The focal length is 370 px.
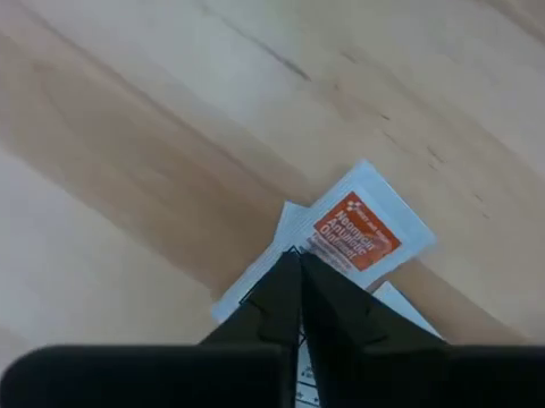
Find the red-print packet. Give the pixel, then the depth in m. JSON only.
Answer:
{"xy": [319, 252], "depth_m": 0.107}

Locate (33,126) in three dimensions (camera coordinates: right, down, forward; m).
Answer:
(-0.063, -0.020, 0.095)

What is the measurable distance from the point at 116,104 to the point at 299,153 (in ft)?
0.166

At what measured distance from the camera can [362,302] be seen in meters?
0.075

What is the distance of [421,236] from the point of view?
0.110 metres

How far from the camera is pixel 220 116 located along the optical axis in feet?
0.328

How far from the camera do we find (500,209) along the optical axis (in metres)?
0.112

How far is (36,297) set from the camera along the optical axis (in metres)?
0.100

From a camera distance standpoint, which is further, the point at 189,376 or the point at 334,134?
the point at 334,134

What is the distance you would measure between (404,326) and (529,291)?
7.6 centimetres

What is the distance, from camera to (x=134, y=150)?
0.323 feet

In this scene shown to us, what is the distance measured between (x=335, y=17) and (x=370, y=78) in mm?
19

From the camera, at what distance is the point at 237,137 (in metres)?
0.101

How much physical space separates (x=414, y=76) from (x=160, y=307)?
0.097 m

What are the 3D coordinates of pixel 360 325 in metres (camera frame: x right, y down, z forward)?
(0.015, 0.021, 0.065)

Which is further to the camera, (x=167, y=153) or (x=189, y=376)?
(x=167, y=153)

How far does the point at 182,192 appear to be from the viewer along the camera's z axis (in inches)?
3.98
